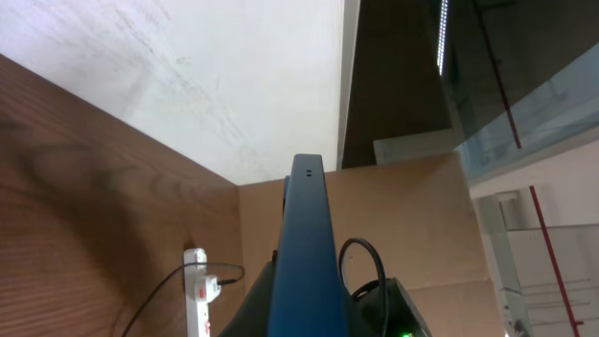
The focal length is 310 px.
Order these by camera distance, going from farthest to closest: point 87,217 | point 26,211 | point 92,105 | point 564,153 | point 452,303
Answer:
point 564,153
point 452,303
point 92,105
point 87,217
point 26,211

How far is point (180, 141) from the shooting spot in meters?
0.63

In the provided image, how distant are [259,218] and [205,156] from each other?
1.290 ft

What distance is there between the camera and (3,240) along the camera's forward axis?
0.968 ft

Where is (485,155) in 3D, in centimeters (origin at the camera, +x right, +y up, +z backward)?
(194.3, 13.6, -322.2)

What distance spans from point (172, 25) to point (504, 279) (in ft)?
12.33

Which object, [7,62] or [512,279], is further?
[512,279]

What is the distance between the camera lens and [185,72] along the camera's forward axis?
1.295 feet

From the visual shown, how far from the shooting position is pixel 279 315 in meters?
0.07

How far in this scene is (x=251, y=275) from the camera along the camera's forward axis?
102.6cm

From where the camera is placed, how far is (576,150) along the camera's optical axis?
1.99 meters

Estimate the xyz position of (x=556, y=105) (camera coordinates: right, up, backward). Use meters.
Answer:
(2.043, 0.500, -2.437)

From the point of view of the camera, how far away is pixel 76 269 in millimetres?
373

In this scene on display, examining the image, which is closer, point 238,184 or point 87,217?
point 87,217

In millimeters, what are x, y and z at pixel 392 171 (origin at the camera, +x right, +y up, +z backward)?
(311, -11, -1040)

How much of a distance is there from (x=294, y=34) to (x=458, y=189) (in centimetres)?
86.0

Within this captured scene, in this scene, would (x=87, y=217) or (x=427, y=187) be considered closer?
(x=87, y=217)

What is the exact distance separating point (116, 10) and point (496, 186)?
3384 mm

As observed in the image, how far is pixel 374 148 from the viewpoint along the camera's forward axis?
108.7 cm

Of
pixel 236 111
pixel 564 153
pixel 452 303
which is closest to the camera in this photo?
pixel 236 111

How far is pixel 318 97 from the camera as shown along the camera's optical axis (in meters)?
0.51

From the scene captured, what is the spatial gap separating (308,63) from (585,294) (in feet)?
11.08

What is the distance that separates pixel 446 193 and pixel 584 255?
259.4 centimetres
